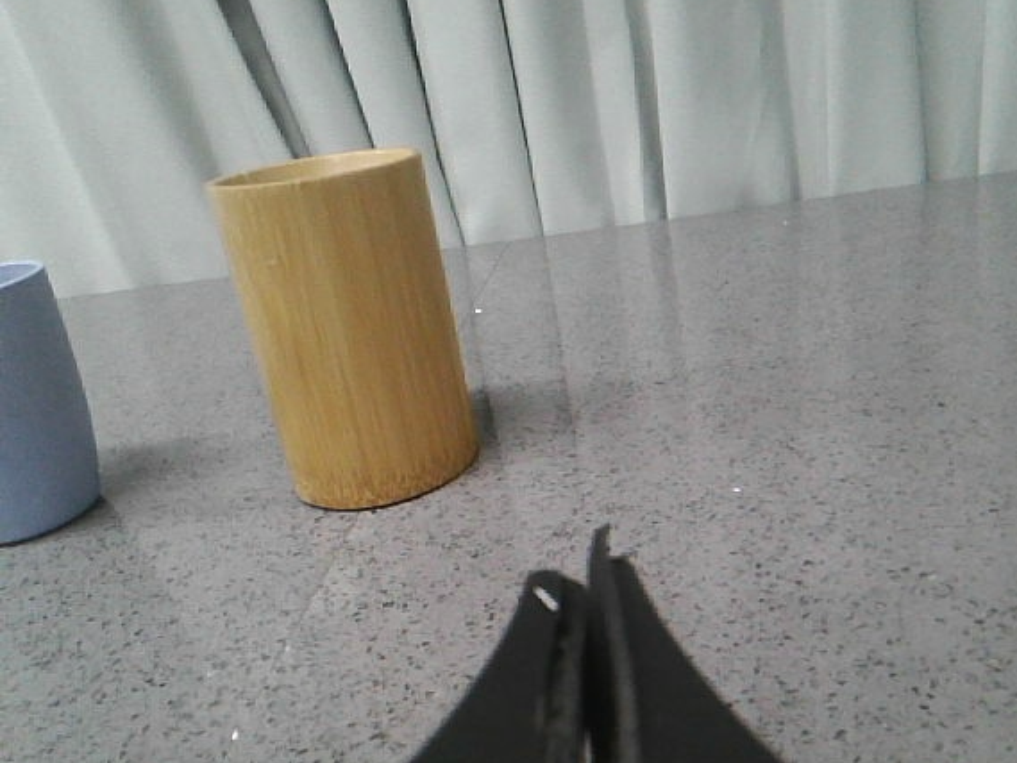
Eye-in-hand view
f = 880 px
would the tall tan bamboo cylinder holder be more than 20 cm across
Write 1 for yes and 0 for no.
0
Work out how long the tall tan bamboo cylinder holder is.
14.9 cm
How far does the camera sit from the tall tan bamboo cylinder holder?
31.3 cm
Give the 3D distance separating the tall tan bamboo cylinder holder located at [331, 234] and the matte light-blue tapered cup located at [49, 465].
16.7 cm
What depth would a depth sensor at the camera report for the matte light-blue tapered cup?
36.9 cm
